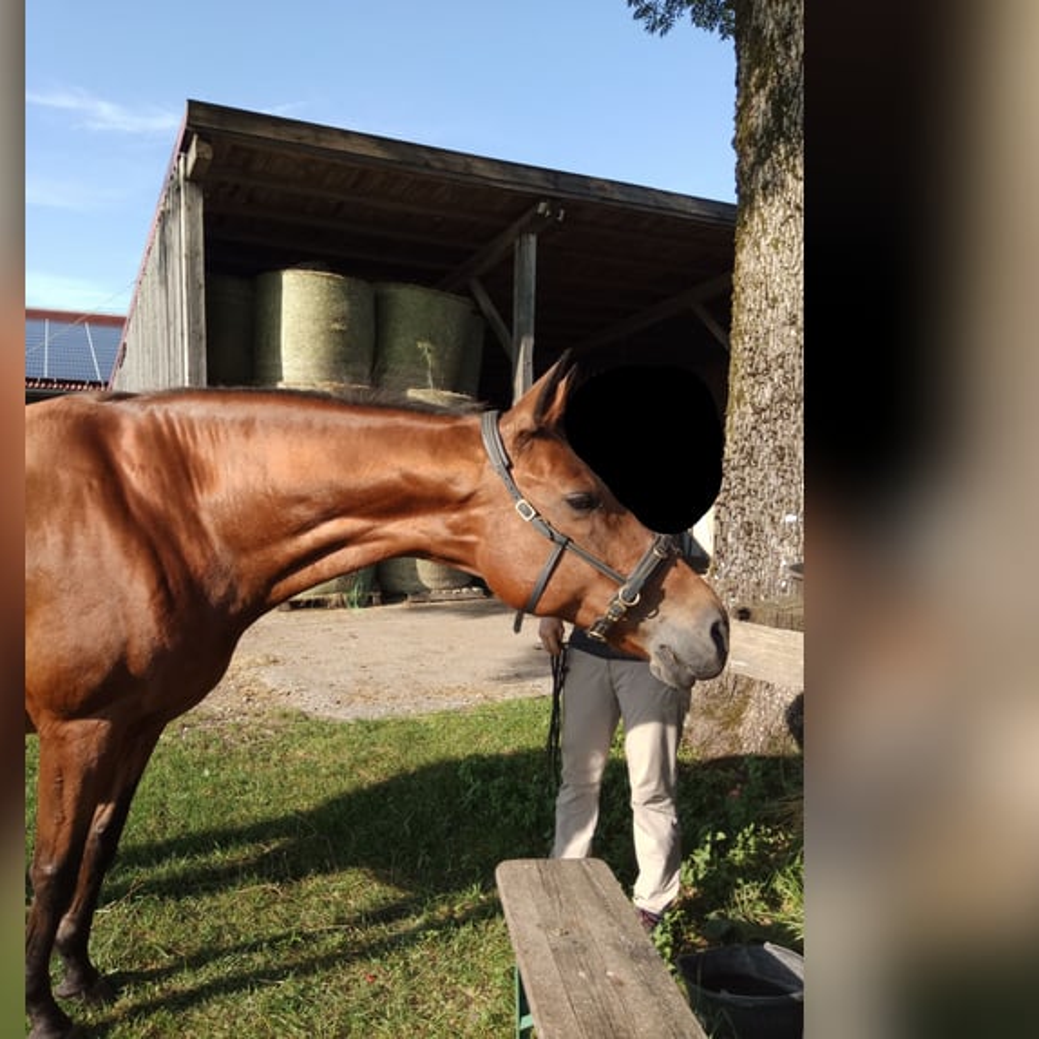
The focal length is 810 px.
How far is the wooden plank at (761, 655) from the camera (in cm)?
321.8
